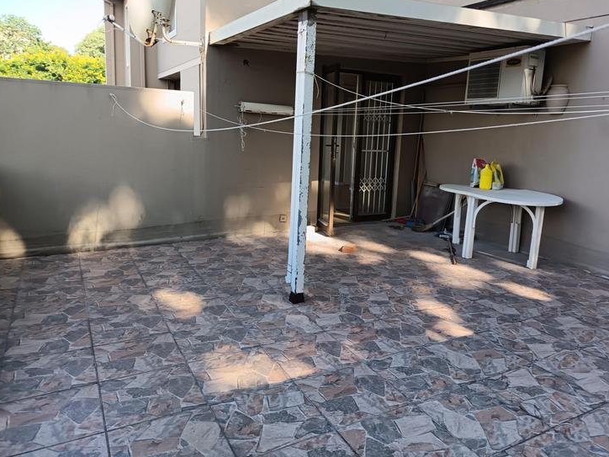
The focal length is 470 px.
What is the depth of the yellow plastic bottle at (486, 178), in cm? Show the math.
Opposite edges: (487, 163), (485, 189)
Real size ≈ 30.2 cm
Size in pixels = √((487 − 485)² + (189 − 163)²) = 26 px
Depth = focal length × real size / size in pixels = 470 × 30.2 / 26 = 545.9 cm
